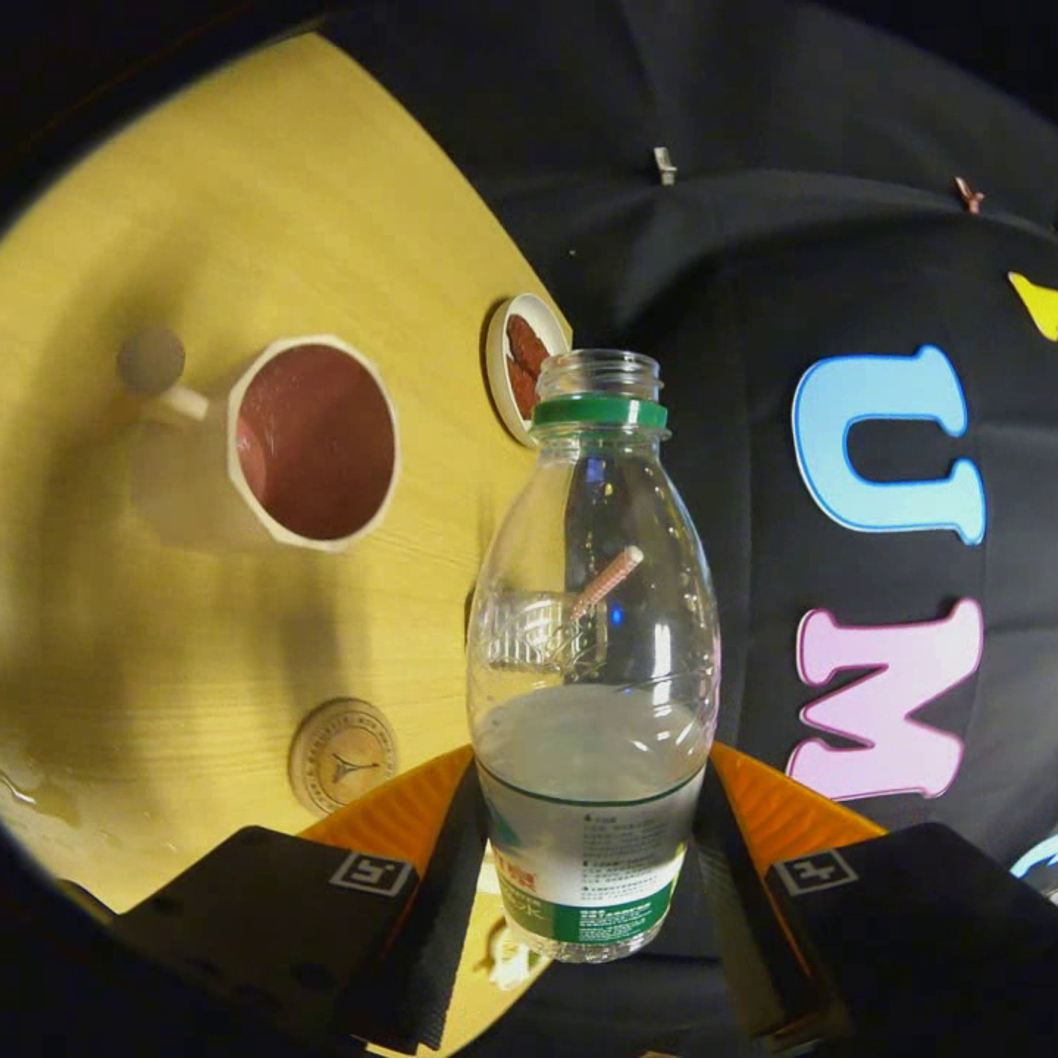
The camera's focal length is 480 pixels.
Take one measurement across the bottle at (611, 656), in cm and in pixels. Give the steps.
Physical size ≈ 5.7 cm
Edge pixels: (469, 656), (719, 656)
Size in the image = 719 - 469 = 250 px
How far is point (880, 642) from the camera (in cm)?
54.6
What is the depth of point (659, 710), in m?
0.096
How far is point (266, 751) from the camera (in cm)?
17.3
